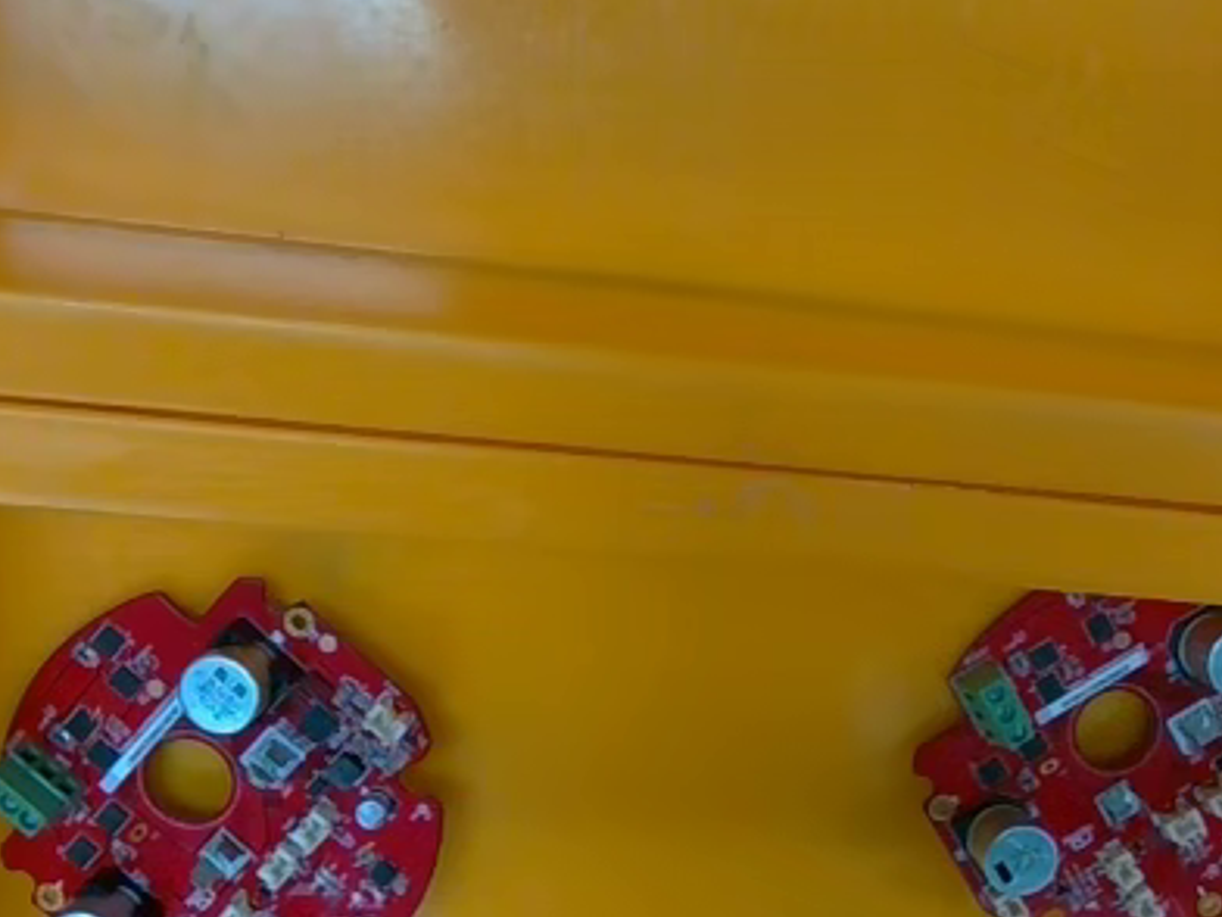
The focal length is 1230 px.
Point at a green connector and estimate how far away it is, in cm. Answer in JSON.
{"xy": [29, 790], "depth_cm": 24.4}
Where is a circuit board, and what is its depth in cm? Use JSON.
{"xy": [1207, 790], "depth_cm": 27.5}
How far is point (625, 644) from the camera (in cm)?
26.2
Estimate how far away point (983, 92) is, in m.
0.232
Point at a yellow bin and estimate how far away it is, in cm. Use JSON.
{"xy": [662, 229], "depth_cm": 23.4}
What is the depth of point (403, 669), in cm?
25.8
